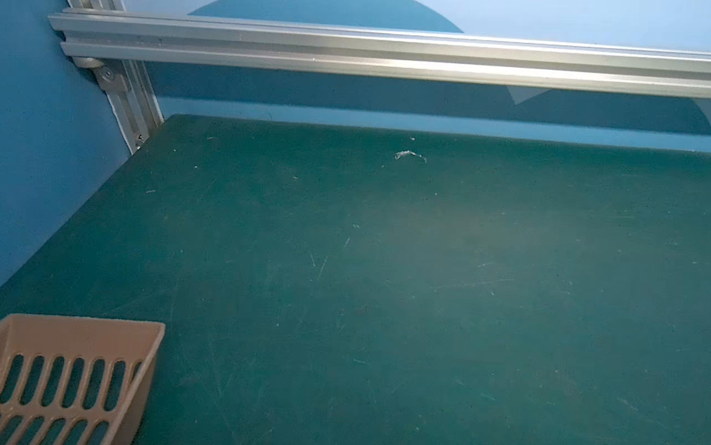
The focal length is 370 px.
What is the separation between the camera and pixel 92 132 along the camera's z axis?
399 millimetres

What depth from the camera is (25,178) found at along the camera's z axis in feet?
1.085

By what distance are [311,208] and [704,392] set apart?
26.4 centimetres

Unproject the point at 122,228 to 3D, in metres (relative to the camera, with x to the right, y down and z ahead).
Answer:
(-0.165, 0.006, 0.275)

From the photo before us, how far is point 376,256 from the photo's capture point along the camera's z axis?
0.256 m

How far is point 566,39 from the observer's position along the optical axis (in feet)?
1.195

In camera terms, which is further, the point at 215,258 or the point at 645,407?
the point at 215,258

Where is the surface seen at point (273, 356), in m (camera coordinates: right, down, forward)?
(-0.044, 0.069, 0.200)

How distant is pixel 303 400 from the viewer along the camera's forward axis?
18.1 cm

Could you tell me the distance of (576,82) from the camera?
0.323 m

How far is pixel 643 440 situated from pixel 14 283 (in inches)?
14.29

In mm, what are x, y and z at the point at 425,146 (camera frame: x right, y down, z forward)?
(68, -65, 365)

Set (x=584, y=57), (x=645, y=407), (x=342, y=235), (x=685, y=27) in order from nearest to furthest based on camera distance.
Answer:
(x=645, y=407) < (x=342, y=235) < (x=584, y=57) < (x=685, y=27)

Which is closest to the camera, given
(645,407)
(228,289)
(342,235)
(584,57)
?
(645,407)

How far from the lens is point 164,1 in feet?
1.218

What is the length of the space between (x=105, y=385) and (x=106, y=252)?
100 millimetres

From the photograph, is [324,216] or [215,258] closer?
[215,258]

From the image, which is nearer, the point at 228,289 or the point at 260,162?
the point at 228,289

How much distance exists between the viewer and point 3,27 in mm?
325

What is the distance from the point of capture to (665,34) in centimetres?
35.6

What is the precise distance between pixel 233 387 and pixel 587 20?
410 mm

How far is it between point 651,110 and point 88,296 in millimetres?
504

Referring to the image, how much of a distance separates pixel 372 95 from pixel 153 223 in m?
0.234
